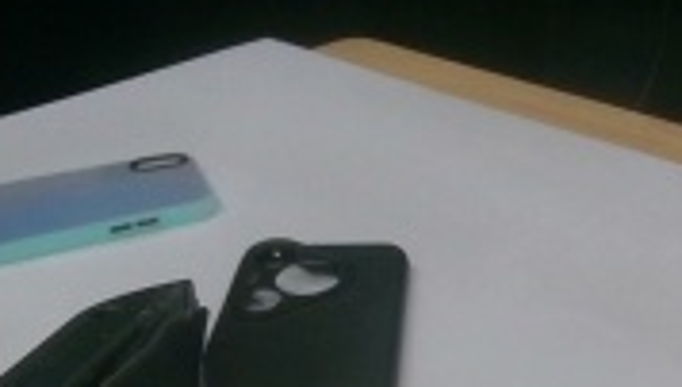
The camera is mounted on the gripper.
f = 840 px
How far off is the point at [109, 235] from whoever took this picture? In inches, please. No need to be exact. ~17 inches.
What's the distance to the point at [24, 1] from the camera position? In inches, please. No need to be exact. ~49 inches.
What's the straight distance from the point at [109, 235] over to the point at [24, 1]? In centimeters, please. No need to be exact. ~92 centimeters.
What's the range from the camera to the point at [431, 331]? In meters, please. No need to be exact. ~0.34 meters.
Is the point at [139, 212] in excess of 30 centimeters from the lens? Yes.
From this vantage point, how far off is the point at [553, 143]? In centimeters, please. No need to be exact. ~51 centimeters.
